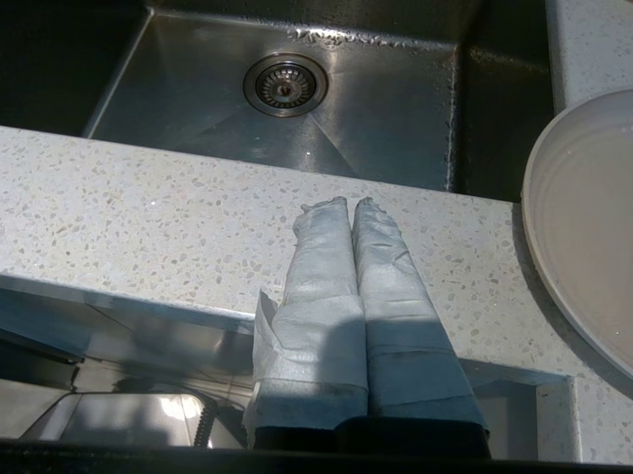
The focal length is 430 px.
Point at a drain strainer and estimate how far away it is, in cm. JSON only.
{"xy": [286, 83], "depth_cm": 60.2}
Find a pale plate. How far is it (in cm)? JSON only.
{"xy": [614, 163], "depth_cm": 25.9}
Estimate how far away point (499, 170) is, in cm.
40.0
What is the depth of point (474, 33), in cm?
57.6
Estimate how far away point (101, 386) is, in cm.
102.0
